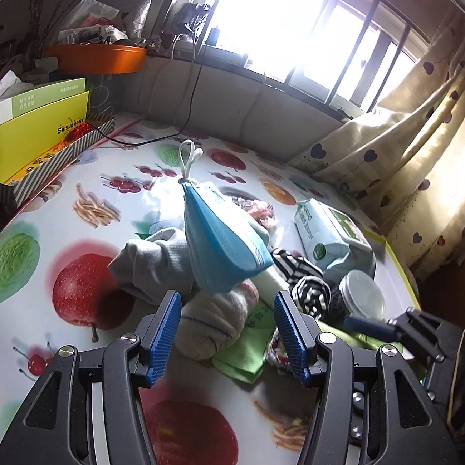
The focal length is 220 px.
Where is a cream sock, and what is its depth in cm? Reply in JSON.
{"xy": [211, 322], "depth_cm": 15.1}
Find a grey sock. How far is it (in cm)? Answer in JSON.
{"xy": [154, 265], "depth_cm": 16.9}
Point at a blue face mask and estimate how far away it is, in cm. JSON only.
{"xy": [227, 252], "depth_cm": 14.5}
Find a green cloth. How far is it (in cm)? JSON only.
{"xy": [239, 360], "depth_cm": 16.9}
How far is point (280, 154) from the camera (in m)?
0.636
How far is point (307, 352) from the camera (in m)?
0.071
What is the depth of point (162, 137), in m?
0.460
